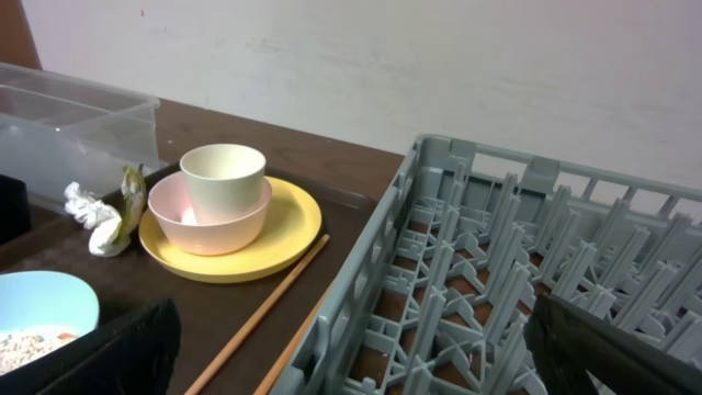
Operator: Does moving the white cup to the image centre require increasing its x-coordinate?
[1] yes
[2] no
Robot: 1
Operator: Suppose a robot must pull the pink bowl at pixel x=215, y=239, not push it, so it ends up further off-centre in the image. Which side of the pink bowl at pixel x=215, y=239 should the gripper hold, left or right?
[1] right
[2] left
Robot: 2
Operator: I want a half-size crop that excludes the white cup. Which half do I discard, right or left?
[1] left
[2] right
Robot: 1
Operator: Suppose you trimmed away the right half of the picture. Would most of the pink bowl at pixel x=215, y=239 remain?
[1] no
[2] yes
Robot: 2
